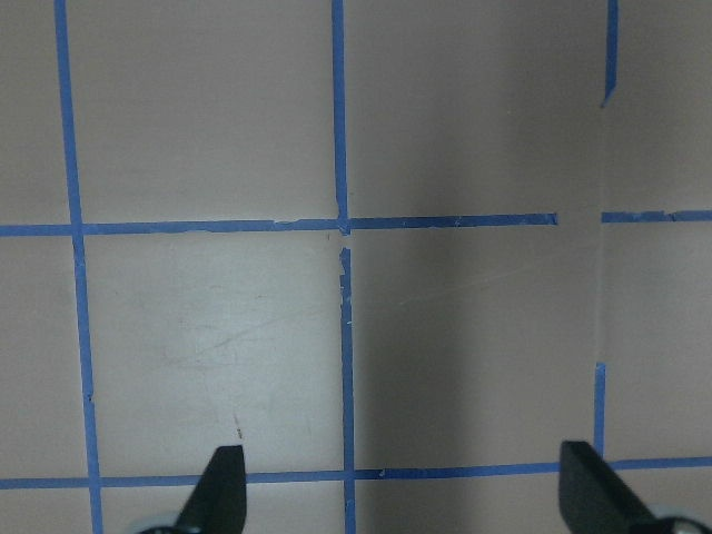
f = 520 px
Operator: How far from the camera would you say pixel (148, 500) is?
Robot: ~489 millimeters.
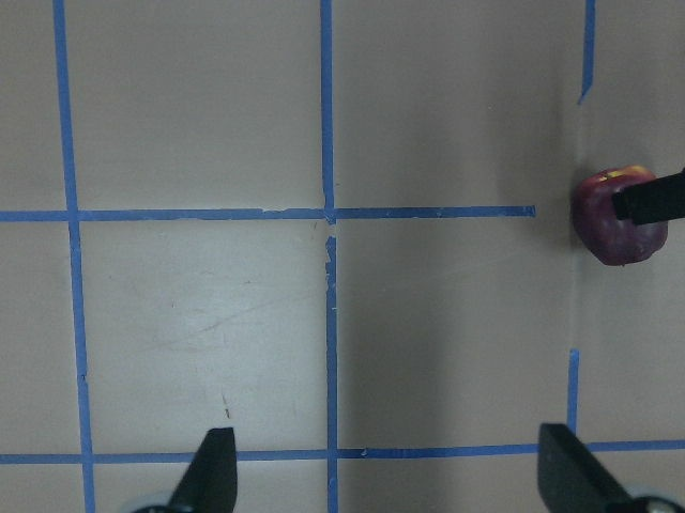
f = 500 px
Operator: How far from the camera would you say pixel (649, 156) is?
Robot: ~470 millimeters.
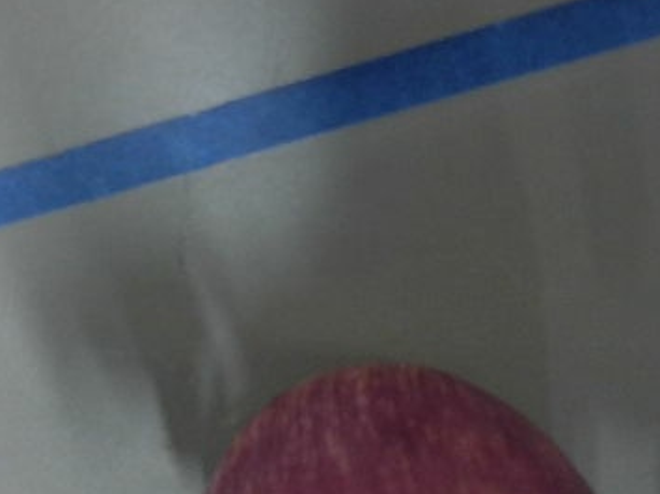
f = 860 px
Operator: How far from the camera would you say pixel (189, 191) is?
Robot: ~156 millimeters.
